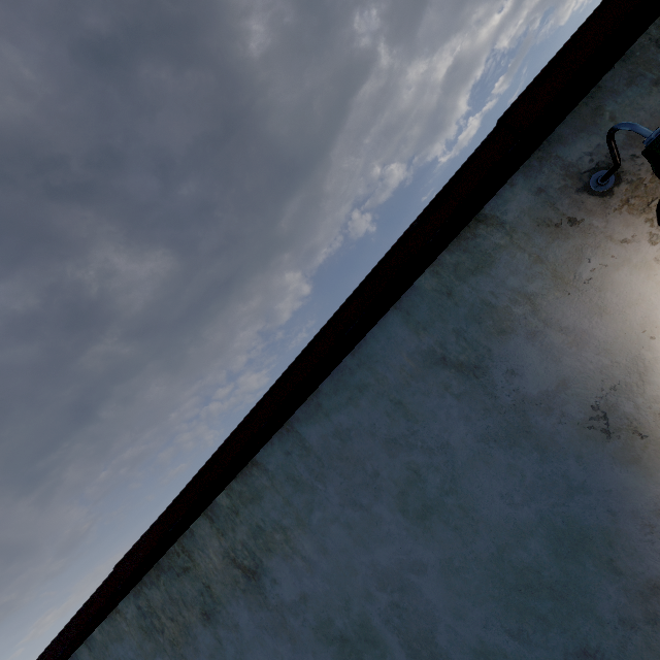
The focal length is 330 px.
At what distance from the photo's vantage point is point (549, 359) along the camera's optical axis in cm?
197

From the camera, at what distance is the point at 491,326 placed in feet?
6.82

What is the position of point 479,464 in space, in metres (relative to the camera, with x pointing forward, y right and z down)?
(2.13, 0.96, 0.87)

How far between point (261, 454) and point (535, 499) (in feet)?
6.43

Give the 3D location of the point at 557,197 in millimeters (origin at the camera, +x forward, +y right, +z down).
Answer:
(1930, 1330, -775)

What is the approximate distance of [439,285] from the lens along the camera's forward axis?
2182mm

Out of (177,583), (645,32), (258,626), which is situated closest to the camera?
(645,32)

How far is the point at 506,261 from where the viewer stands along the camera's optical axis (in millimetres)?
2035

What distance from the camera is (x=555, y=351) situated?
6.42ft

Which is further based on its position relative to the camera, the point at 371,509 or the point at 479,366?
the point at 371,509

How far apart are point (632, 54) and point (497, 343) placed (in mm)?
1709

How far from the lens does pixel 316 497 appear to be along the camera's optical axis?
101 inches

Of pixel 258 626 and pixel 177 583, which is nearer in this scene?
pixel 258 626

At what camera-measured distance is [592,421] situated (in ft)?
6.24

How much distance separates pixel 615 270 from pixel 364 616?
9.38 ft

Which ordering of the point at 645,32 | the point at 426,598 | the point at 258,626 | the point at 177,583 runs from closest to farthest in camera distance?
the point at 645,32 < the point at 426,598 < the point at 258,626 < the point at 177,583

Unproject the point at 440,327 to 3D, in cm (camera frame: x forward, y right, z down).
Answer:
(219, 73, -2)

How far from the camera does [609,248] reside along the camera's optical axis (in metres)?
1.85

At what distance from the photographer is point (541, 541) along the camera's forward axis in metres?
2.01

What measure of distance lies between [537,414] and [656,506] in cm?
73

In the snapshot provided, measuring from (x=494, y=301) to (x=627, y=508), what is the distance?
1.36m

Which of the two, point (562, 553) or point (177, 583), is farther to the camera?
point (177, 583)

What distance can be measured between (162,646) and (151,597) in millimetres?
464
